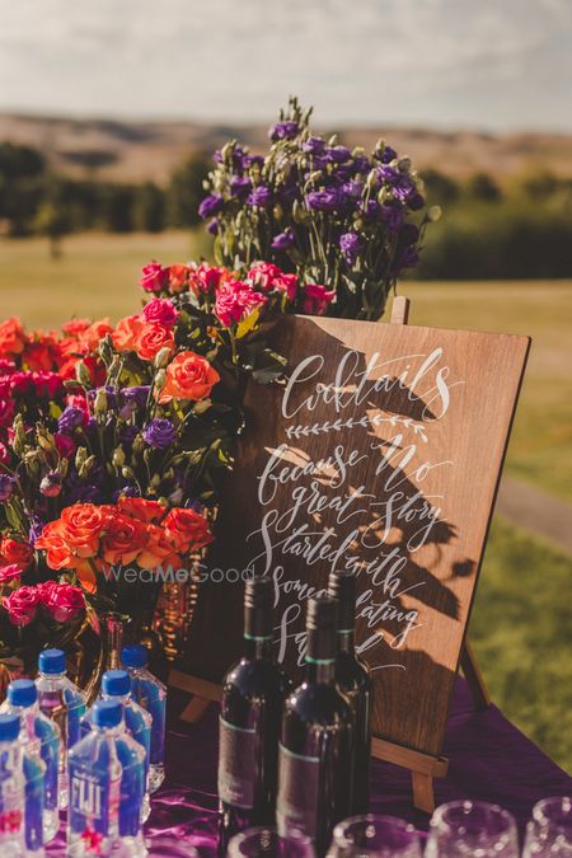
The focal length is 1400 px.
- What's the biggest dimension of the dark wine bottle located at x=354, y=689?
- Looks like 0.9ft.
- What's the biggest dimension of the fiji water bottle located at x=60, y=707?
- Looks like 0.7ft.
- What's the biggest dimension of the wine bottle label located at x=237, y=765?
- Looks like 0.3ft.
